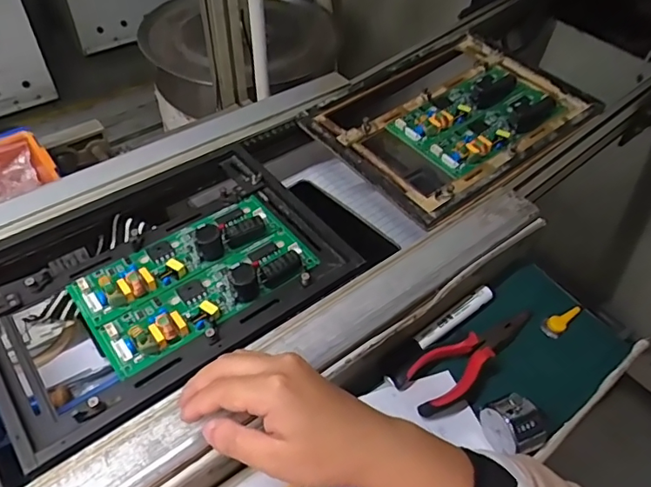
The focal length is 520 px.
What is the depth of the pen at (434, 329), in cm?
47.3
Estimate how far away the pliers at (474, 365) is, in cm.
45.0
